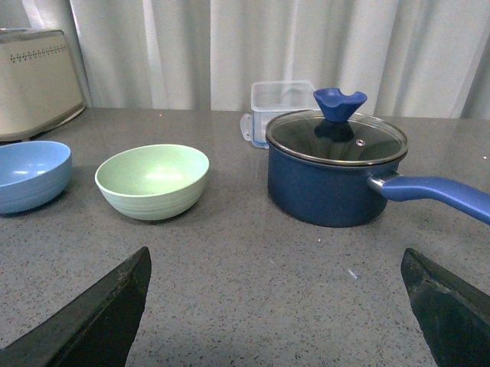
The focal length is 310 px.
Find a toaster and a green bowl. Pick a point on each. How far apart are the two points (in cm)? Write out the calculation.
Toaster: pixel (41, 97), depth ≈ 59.8 cm
Green bowl: pixel (150, 183), depth ≈ 42.3 cm
Offset in the image plane ≈ 32.2 cm
Depth offset = 59.8 - 42.3 = 17.5 cm
Distance = √(offset in the image plane² + depth offset²) = √(32.2² + 17.5²) = 36.6 cm
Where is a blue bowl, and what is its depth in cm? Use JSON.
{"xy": [34, 167], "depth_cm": 44.3}
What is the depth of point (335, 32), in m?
0.653
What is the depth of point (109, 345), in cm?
7.6
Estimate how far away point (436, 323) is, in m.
0.084
